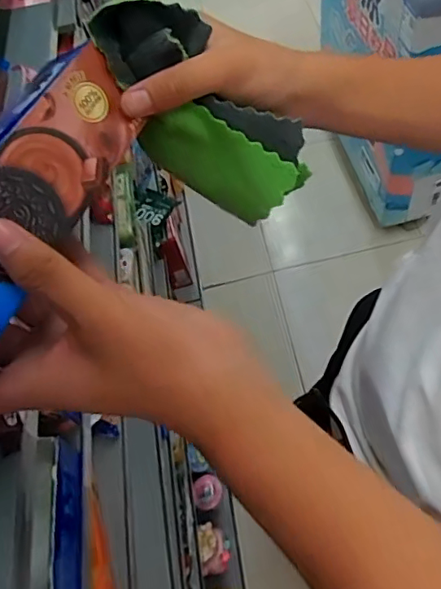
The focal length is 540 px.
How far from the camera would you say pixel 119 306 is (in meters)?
0.252

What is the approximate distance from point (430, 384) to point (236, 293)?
138.9cm

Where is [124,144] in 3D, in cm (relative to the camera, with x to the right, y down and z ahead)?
(-5.4, -8.7, 30.0)

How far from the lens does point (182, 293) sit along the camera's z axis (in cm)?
163.3

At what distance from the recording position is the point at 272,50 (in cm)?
31.5

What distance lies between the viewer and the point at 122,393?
0.861 feet

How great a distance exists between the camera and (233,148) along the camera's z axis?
322 millimetres

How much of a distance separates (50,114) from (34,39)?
2.148 ft

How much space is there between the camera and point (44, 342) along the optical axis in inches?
11.37

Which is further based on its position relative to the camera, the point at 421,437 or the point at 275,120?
the point at 421,437

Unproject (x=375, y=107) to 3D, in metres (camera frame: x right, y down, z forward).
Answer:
(0.110, -0.133, 0.355)

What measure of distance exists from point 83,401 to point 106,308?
0.047 metres

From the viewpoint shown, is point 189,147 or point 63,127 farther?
point 189,147

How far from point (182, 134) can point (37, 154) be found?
0.091 m

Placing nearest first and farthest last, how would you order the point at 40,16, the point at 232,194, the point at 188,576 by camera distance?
the point at 232,194 → the point at 40,16 → the point at 188,576

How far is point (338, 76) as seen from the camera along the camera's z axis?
33.5cm

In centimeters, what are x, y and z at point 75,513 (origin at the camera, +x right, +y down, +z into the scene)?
(-11.7, 17.3, 49.9)

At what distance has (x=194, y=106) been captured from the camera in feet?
1.020

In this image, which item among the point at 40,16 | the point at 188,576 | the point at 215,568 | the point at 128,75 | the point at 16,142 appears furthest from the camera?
the point at 215,568

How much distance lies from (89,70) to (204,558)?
3.491ft

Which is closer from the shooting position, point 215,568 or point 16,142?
point 16,142

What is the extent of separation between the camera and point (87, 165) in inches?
11.14

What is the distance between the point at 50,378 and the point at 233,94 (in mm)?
187
